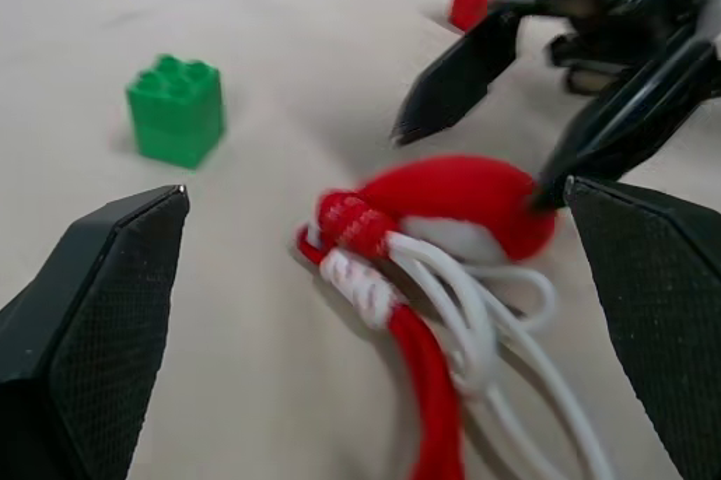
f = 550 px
Query: The green cube near 177,102 — how wide is it in reality? [cm] No need to be exact. Format: JSON
Result: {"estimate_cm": 4}
Query: Can you tell how far the green cube near 177,102 is from the camera? [cm] No need to be exact. Format: JSON
Result: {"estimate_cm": 23}
